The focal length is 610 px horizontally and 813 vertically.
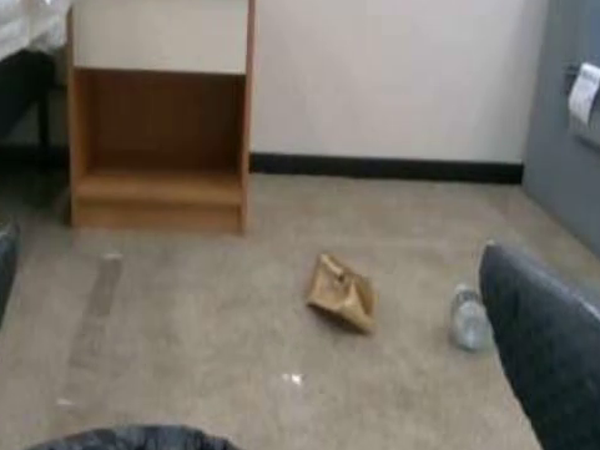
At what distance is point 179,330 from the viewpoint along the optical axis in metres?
1.04

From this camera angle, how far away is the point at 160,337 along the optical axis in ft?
3.31

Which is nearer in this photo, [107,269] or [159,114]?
[107,269]

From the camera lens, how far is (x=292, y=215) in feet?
5.01

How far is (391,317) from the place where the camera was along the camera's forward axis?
1.17 meters

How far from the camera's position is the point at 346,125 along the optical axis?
1.77m

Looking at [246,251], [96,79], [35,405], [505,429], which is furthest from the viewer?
[96,79]

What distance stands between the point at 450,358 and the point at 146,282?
0.56 meters

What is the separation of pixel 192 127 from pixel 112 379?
0.79 m

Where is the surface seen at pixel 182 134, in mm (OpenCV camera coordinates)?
(-313, -180, 1595)

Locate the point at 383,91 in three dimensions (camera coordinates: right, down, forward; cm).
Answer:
(22.2, -27.7, 177.2)

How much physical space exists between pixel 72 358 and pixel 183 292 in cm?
26.8

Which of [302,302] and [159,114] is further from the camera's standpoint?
[159,114]

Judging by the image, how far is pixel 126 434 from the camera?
0.37 m

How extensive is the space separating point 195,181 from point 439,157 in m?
0.76

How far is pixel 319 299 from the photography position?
113.7cm

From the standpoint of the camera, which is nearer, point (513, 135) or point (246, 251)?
point (246, 251)

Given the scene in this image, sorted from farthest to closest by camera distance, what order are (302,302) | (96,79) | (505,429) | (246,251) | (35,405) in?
1. (96,79)
2. (246,251)
3. (302,302)
4. (505,429)
5. (35,405)

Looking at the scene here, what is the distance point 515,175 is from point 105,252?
3.964 ft

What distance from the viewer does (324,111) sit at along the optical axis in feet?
5.76

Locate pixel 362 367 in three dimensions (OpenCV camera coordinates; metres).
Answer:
(0.097, 0.175, 1.021)

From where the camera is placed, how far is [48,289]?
1089 millimetres

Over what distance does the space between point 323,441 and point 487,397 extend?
11.35 inches
